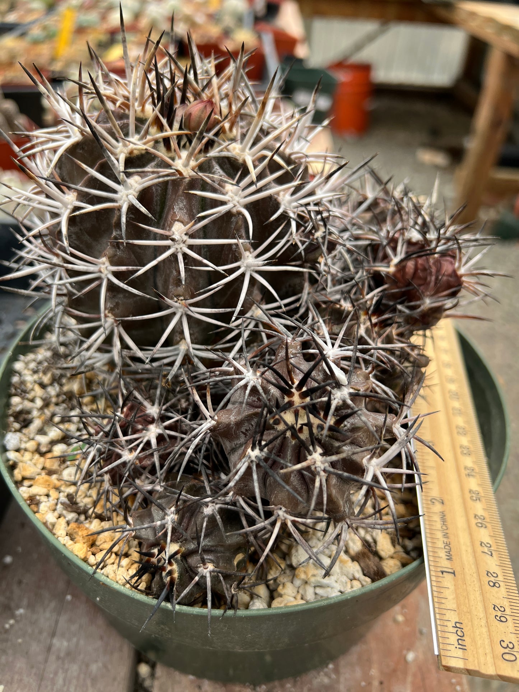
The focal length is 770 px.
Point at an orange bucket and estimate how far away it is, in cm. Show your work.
Pixel: (351, 98)
Endpoints: (349, 136), (352, 62)
Size in pixels = sqrt((352 - 349)**2 + (136 - 62)**2) = 74 px
True size ~ 37.4 cm
Distance = focal length * true size / size in pixels = 770 * 37.4 / 74 = 389.2 cm
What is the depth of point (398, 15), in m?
3.733
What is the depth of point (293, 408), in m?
1.454
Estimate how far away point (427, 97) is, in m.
4.551
